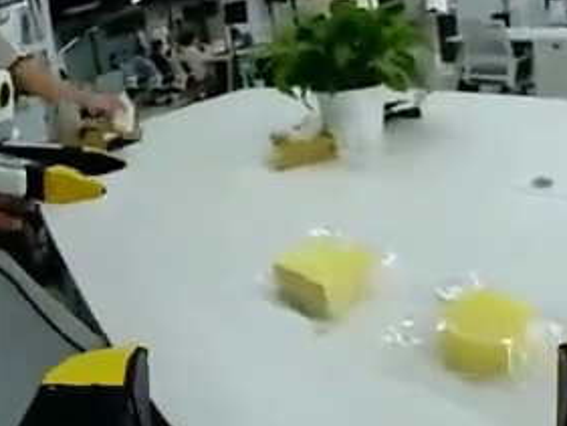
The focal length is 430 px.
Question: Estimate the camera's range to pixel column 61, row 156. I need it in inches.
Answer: approximately 14.3 in

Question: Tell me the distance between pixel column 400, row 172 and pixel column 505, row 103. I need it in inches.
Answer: approximately 21.4 in

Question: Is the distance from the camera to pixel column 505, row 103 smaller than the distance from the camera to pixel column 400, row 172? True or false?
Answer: false

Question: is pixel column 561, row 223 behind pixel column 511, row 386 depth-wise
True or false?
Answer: true

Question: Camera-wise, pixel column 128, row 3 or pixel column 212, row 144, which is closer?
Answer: pixel column 212, row 144

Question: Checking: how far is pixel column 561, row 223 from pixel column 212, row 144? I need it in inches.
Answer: approximately 36.7 in

